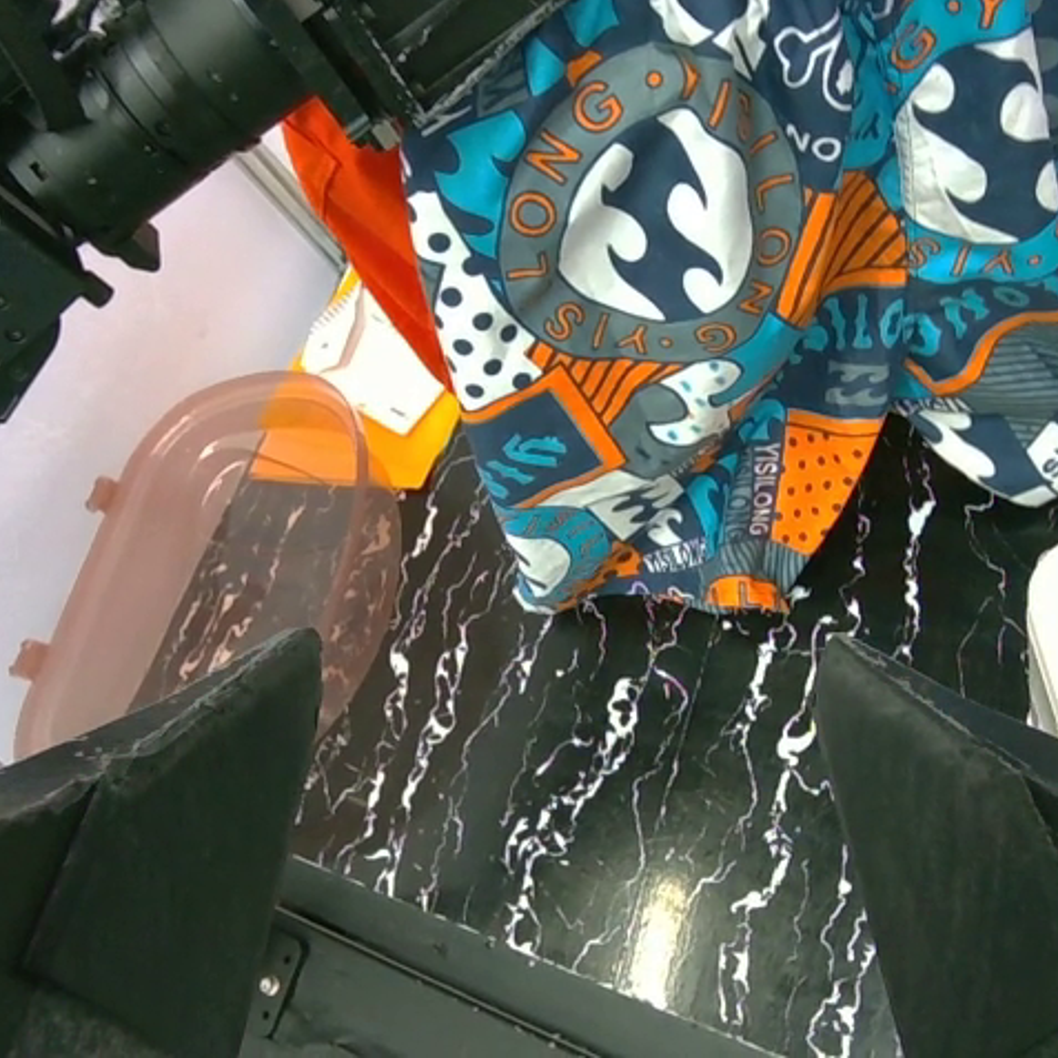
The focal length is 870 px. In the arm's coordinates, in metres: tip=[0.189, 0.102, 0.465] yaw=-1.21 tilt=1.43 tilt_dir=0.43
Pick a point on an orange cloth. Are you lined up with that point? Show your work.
Orange cloth: pixel (349, 180)
Spot straight below the gripper: (907, 933)
Error right in the picture ≈ -0.146 m
Error up in the picture ≈ 0.299 m
Picture right, in the arm's axes = (cos(yaw), sin(yaw)) = (cos(-1.21), sin(-1.21)) = (0.353, -0.936)
Picture up, in the arm's axes = (-sin(yaw), cos(yaw)) = (0.936, 0.353)
Move = error right * picture right + error up * picture up = -0.146 * (0.353, -0.936) + 0.299 * (0.936, 0.353) = (0.228, 0.242) m
Goal = tip + move = (0.189, 0.102) + (0.228, 0.242) = (0.417, 0.344) m
Distance to move = sqrt(0.228^2 + 0.242^2) = 0.332 m
Lined up (within 0.02 m)? 0.332 >= 0.02, so no
